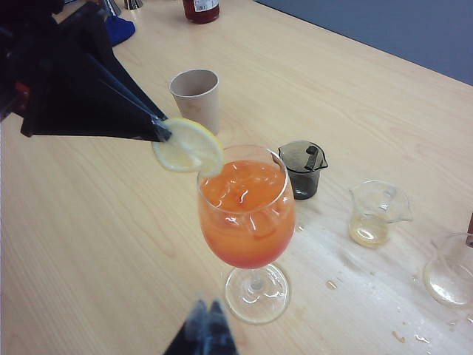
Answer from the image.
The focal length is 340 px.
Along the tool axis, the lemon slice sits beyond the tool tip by 14.6 cm.
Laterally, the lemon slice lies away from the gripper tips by 2.7 cm left.
